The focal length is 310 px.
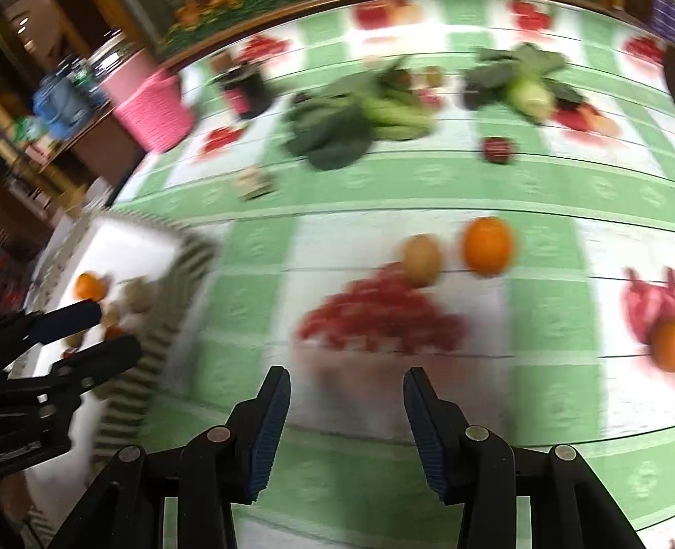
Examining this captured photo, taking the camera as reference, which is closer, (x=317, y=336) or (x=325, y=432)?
(x=325, y=432)

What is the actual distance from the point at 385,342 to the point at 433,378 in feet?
0.11

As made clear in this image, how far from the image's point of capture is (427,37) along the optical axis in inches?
12.10

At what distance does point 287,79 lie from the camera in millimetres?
362

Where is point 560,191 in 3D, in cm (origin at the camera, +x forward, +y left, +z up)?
(17.6, -15.8, 6.2)

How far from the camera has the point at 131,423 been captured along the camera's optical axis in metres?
0.17

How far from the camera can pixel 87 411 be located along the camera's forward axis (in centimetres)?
19.0

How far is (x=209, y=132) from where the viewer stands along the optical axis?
346mm

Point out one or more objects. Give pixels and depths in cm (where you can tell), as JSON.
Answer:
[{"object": "smaller orange", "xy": [673, 346]}, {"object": "kiwi", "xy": [421, 259], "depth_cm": 15.4}]

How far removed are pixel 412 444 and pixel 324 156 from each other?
21.5cm

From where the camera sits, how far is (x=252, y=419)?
83mm

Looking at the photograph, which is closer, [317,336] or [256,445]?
[256,445]

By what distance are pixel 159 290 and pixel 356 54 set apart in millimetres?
368

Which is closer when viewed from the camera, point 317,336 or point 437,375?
point 437,375

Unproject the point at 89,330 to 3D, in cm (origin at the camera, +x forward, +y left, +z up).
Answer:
(23.1, 24.3, -5.0)

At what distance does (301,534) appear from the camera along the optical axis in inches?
4.79

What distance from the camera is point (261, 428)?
0.08 metres

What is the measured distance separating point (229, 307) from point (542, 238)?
209mm
